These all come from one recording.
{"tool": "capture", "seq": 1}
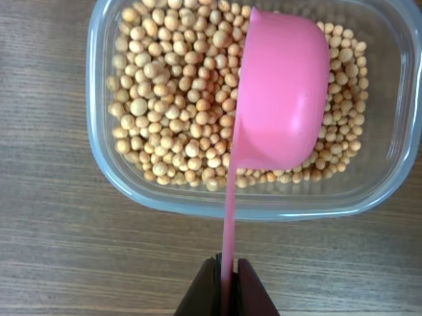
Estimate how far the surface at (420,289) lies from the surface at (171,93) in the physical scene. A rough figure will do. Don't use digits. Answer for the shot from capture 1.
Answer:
Twenty-five centimetres
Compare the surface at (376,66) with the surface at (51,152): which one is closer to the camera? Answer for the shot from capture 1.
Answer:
The surface at (376,66)
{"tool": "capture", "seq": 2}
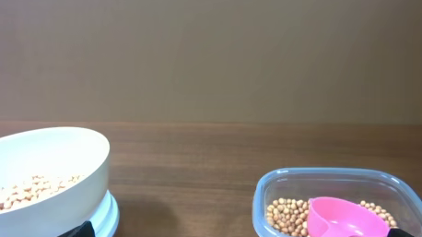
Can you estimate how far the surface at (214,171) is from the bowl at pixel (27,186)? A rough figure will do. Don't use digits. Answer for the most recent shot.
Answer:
Twenty-four centimetres
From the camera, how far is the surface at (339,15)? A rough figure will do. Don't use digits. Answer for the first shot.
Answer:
Sixteen centimetres
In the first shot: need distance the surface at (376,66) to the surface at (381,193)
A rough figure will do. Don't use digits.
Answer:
Seven centimetres
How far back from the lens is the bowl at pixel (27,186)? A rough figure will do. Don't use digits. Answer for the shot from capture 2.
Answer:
Thirty-five centimetres
